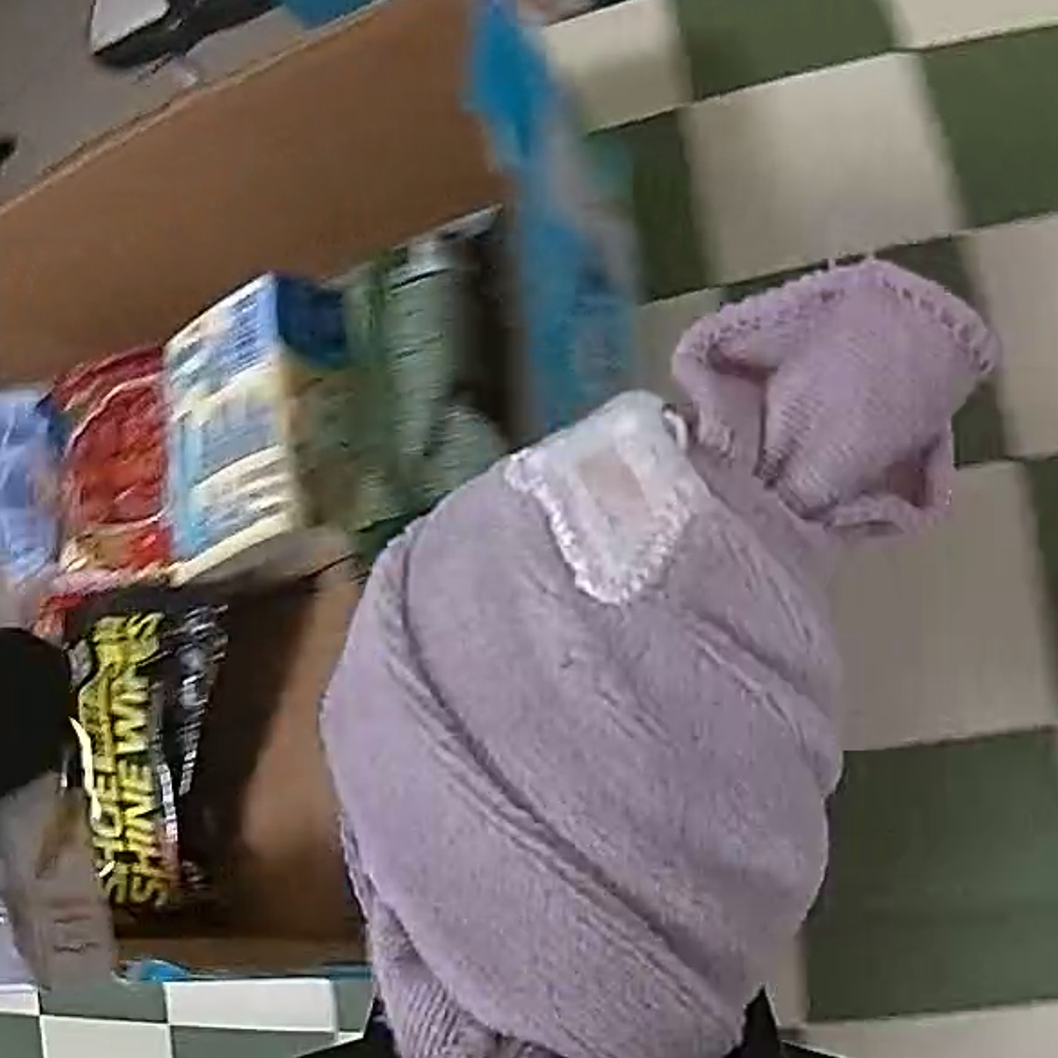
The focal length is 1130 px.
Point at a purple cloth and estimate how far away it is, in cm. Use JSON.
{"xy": [586, 789], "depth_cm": 8.5}
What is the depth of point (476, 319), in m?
0.305
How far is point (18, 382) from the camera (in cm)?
42.6
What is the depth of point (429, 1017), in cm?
9.1
